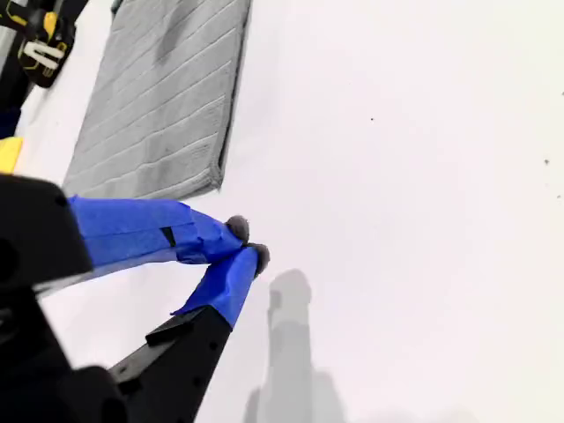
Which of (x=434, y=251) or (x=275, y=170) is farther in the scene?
(x=275, y=170)

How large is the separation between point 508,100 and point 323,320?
96mm

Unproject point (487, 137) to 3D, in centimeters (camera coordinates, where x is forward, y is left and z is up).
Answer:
(12.6, -6.3, 2.3)

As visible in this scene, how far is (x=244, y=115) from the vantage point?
0.225m

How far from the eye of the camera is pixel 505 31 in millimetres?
131

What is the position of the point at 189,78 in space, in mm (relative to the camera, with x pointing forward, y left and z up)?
(285, 68, 94)

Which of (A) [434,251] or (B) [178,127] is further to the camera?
(B) [178,127]

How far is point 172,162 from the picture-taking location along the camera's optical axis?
264 mm

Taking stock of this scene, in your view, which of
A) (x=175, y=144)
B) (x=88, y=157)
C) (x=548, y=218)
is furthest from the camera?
(x=88, y=157)

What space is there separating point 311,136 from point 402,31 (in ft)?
0.182

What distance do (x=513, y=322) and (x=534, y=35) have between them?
3.45 inches

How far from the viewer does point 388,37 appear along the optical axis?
6.49 inches

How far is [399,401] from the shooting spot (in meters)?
0.122

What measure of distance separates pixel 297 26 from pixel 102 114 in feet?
0.886

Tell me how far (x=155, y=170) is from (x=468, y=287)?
224mm

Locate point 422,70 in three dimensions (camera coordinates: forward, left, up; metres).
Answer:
(0.149, -0.051, 0.052)

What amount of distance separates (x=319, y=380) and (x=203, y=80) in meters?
0.206

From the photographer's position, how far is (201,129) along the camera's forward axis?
25.0 centimetres

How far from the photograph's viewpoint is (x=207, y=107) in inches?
9.97

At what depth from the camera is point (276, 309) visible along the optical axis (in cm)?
16.7

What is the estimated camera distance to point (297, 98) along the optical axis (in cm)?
19.6

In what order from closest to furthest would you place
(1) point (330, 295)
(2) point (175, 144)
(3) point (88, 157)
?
(1) point (330, 295), (2) point (175, 144), (3) point (88, 157)

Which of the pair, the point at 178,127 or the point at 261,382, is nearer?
the point at 261,382
